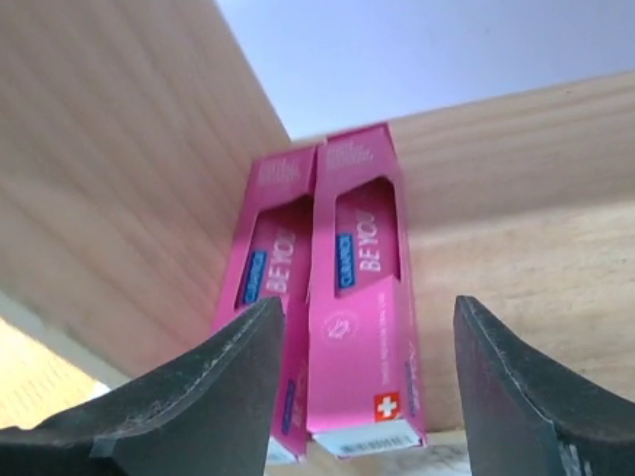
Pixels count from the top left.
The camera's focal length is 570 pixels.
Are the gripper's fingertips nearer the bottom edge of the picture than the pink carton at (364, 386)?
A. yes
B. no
B
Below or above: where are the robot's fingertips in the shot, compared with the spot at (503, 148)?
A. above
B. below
B
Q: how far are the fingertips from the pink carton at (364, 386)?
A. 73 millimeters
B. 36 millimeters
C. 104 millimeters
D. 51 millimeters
A
